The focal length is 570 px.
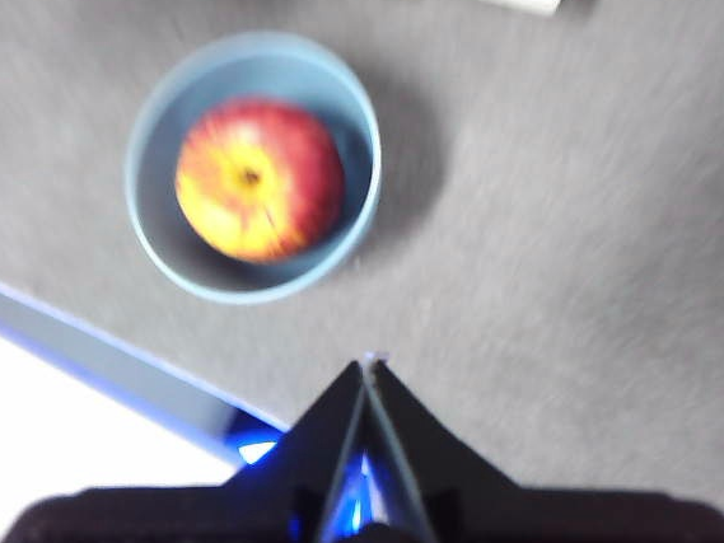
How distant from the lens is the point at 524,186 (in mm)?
280

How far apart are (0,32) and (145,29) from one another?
0.370 feet

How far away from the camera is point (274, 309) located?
30.6 centimetres

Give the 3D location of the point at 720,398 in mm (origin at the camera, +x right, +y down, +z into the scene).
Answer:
(154, 55, 247)

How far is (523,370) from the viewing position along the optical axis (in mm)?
269

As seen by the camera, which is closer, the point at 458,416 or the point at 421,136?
the point at 458,416

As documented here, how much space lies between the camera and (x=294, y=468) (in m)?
0.084

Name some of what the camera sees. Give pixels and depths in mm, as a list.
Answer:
- bowl (149, 204): 276 mm

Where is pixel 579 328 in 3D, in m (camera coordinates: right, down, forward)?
(0.101, 0.026, 0.265)

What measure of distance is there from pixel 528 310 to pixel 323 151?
12.1 cm

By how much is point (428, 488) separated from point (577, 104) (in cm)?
24.9

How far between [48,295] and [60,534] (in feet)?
1.079

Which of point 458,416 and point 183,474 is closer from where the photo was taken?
point 458,416

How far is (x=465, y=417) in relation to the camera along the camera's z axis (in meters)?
0.273

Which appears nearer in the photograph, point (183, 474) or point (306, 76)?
point (306, 76)

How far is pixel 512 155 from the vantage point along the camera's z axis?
283mm

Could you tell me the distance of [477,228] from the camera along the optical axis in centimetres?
28.3

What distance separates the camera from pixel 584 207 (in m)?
0.271
